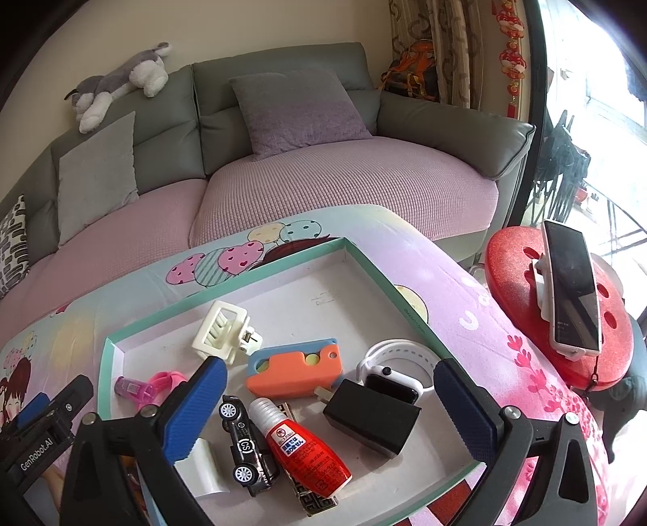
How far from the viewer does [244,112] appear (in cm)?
63.9

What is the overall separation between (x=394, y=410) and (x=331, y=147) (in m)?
0.726

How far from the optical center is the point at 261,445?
0.126 m

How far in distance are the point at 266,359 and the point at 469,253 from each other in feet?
2.365

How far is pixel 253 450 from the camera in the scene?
12.1cm

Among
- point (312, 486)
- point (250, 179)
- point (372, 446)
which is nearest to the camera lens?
point (312, 486)

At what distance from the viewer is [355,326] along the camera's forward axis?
211 millimetres

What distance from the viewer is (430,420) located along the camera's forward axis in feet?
0.481

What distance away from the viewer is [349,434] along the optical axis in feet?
0.441

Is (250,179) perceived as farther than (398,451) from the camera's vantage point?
Yes

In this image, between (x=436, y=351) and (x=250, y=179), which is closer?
(x=436, y=351)

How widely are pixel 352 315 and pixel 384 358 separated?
2.04 inches

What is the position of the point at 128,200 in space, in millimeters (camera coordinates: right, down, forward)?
(-649, -278, 580)

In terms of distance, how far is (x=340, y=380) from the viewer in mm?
163

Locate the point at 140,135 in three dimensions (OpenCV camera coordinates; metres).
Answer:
(-0.717, -0.576, 0.613)

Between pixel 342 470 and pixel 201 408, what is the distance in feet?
0.268

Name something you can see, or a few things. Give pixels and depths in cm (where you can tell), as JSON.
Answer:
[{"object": "plush dog", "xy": [117, 83]}, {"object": "red stool", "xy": [522, 283], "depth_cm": 23.5}, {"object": "red bottle", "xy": [303, 447], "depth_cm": 11.6}, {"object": "black charger", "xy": [374, 417], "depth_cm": 12.1}, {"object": "teal-rimmed white tray", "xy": [366, 267], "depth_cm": 23.4}, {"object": "black toy car", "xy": [242, 441], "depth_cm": 12.3}]

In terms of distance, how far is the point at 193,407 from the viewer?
7.5 centimetres
